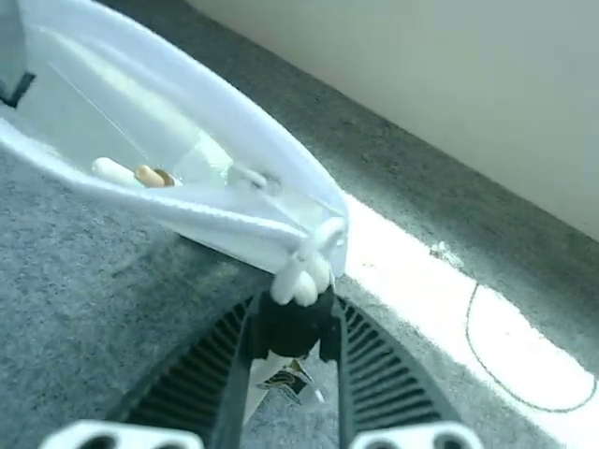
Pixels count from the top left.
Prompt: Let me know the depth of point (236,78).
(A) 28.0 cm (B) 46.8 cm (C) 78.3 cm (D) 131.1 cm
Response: B

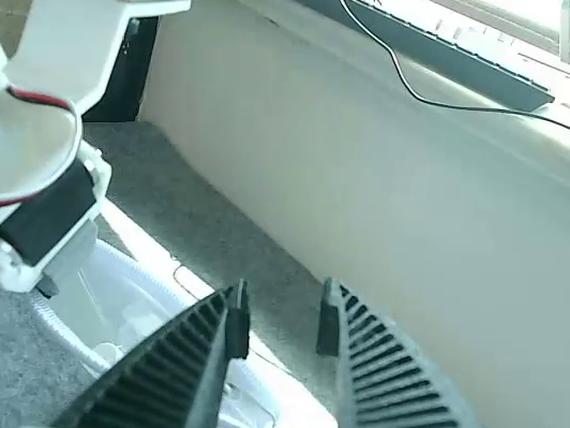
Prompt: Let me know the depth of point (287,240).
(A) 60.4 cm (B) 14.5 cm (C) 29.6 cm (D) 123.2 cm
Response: A

